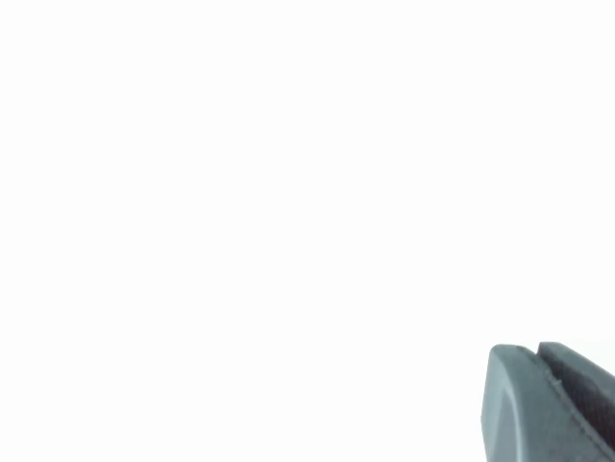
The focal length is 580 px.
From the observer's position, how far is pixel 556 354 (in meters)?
0.105

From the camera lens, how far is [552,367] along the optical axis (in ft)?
0.336

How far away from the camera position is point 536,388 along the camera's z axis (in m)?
0.091

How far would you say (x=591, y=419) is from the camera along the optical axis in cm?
8.7

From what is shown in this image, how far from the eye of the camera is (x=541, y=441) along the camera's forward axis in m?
0.076

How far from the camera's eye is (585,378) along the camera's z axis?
0.094 metres
